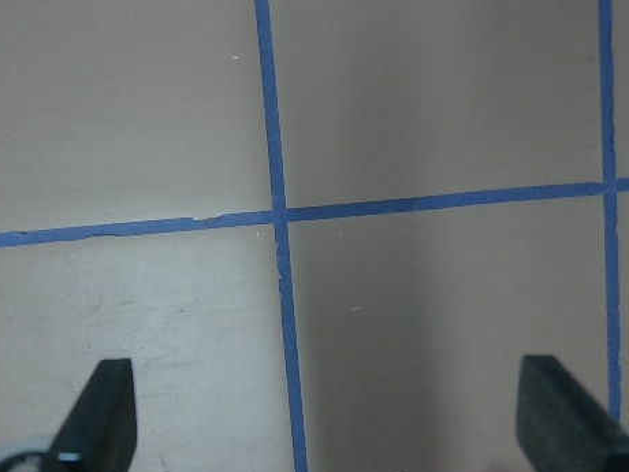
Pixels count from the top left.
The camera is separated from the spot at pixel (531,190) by 0.470 m.
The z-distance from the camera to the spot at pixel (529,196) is 0.471 m.
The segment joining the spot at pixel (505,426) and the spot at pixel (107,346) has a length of 0.305 m.
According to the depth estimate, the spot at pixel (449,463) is 0.498 m from the camera.
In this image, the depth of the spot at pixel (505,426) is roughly 0.496 m.
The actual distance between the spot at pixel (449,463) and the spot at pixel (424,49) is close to 0.308 m.
